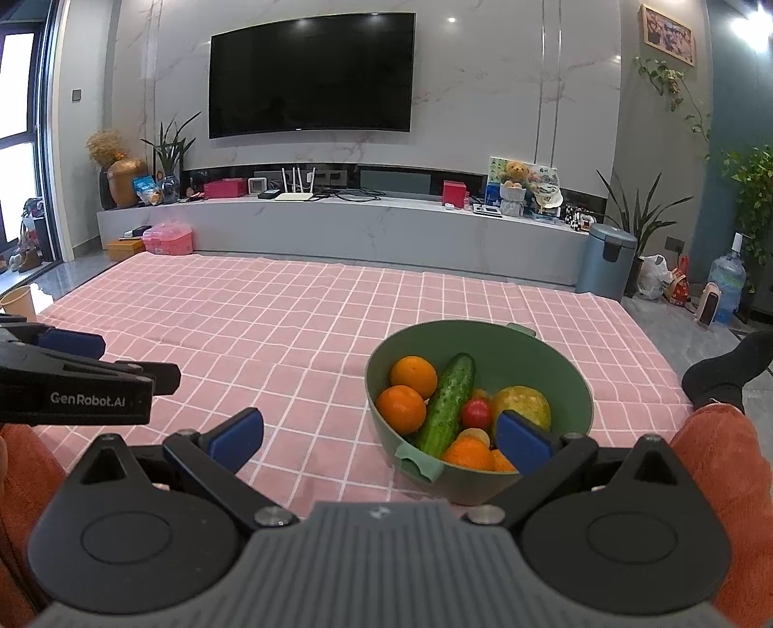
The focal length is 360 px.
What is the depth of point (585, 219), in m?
1.672
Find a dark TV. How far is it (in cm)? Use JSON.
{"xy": [311, 75], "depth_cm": 157.7}
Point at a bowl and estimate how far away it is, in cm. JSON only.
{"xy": [546, 352], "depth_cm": 32.8}
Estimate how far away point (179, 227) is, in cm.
191.8
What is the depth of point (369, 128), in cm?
170.0
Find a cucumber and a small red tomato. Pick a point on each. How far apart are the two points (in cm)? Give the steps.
Cucumber: at (446, 403), depth ≈ 30.5 cm
Small red tomato: at (476, 414), depth ≈ 29.3 cm
Gap in the image plane ≈ 2.5 cm
Depth gap = 30.5 − 29.3 = 1.2 cm
Distance = √(gap in the image plane² + depth gap²) = √(2.5² + 1.2²) = 2.8 cm
